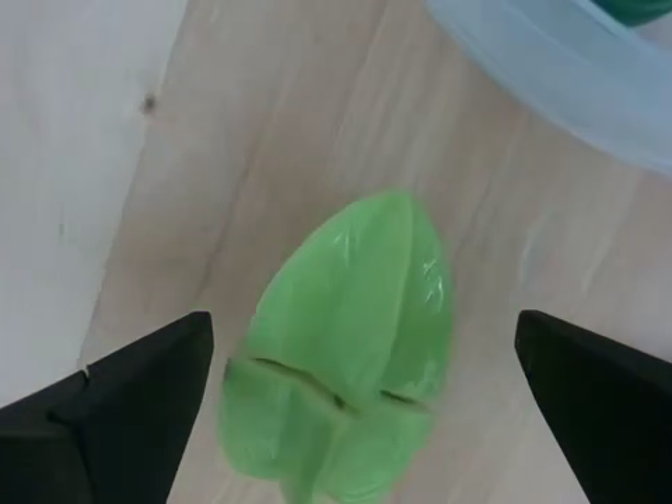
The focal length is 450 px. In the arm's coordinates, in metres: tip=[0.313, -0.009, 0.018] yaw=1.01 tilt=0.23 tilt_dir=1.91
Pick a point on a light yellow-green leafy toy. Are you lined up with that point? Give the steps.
Light yellow-green leafy toy: at (333, 378)
Where the gripper would land: (368, 335)
Error right in the picture ≈ -0.010 m
Error up in the picture ≈ -0.007 m
Picture right, in the arm's axes = (cos(yaw), sin(yaw)) = (cos(1.01), sin(1.01)) = (0.532, 0.847)
Picture up, in the arm's axes = (-sin(yaw), cos(yaw)) = (-0.847, 0.532)
Move = error right × picture right + error up × picture up = -0.010 × (0.532, 0.847) + (-0.007) × (-0.847, 0.532) = (0.001, -0.012) m
Goal = tip + move = (0.313, -0.009) + (0.001, -0.012) = (0.314, -0.021) m
Length of the move = √(0.001² + (-0.012)²) = 0.012 m
Lined up (within 0.02 m)? 0.012 < 0.02, so yes
